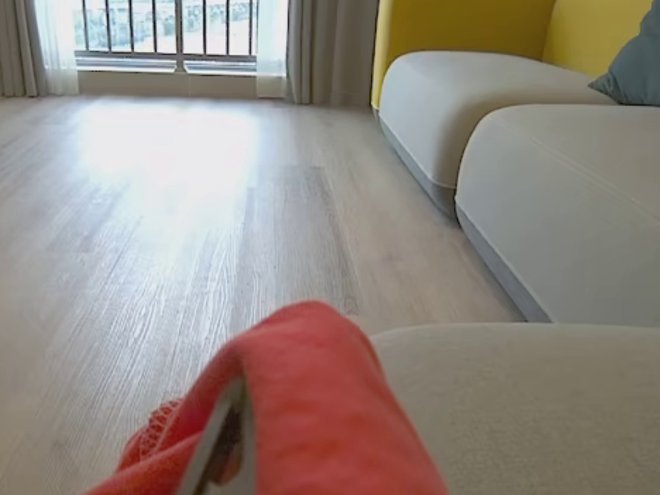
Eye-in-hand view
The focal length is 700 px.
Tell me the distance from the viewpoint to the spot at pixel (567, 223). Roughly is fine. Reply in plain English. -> Relative to the camera, the spot at pixel (567, 223) sits at a depth of 110 cm.
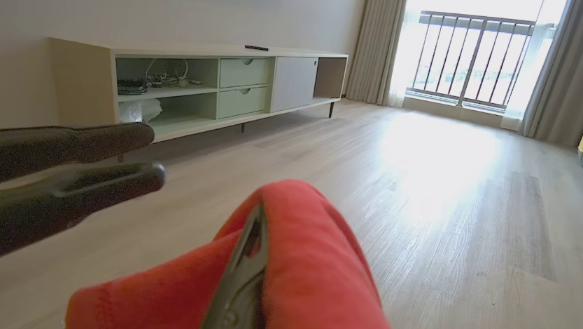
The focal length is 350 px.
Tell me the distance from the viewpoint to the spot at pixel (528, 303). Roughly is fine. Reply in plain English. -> Relative to the camera, the spot at pixel (528, 303) sits at a depth of 98 cm.
